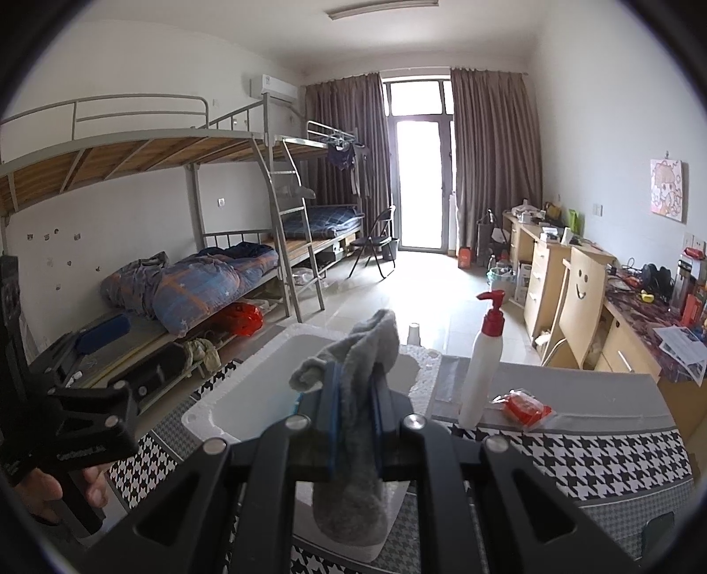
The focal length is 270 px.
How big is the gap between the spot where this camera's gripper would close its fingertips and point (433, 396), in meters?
0.11

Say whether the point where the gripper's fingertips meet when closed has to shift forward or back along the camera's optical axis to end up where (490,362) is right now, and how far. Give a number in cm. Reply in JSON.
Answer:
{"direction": "forward", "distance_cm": 15.6}

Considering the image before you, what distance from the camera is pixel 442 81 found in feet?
8.63

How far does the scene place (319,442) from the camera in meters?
0.07

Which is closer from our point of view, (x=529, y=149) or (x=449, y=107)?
(x=529, y=149)

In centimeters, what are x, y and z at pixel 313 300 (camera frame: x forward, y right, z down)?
(251.6, -38.5, -0.2)

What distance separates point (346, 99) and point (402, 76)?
86.5 cm

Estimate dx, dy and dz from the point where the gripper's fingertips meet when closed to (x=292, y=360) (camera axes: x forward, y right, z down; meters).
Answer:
(0.156, -0.068, 0.029)

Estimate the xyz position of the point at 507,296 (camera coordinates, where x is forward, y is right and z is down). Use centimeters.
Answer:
(223.5, 141.6, -4.4)

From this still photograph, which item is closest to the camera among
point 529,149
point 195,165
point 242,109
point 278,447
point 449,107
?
point 278,447

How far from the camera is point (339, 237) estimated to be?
3.09 m

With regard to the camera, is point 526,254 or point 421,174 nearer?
point 526,254

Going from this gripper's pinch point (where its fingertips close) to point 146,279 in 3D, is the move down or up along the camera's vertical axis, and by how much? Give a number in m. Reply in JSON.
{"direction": "up", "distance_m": 0.178}

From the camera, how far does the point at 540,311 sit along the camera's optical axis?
4.913 ft

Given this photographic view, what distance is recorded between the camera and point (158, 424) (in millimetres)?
330

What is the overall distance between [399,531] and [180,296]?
4.271 ft

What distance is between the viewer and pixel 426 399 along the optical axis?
0.19 m

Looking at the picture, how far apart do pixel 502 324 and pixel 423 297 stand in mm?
2237

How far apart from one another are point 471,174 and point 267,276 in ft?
9.11

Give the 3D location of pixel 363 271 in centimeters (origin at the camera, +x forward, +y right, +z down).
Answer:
(317.6, 11.1, -34.0)

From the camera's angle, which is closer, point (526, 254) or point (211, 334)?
point (211, 334)

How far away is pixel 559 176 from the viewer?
2017mm

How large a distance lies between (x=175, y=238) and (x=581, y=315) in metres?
2.88

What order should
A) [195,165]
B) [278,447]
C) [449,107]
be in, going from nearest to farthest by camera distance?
[278,447] < [195,165] < [449,107]

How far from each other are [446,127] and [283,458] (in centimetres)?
393.7

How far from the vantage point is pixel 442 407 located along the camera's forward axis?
14.55 inches

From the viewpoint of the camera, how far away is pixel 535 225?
2.02 m
